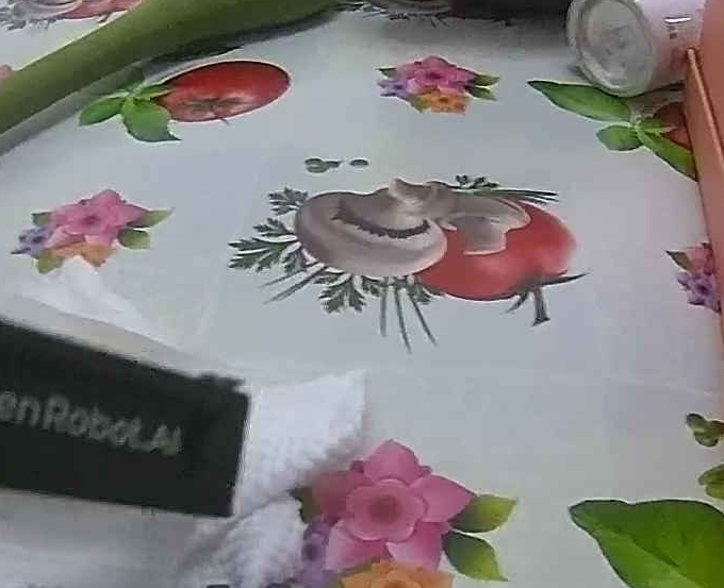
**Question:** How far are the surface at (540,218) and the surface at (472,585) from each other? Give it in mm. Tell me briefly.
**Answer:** Roughly 163 mm in a straight line.

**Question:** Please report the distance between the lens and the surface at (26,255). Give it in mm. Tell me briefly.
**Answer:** Roughly 289 mm from the viewpoint.

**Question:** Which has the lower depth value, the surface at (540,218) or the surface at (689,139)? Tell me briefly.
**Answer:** The surface at (540,218) is closest.

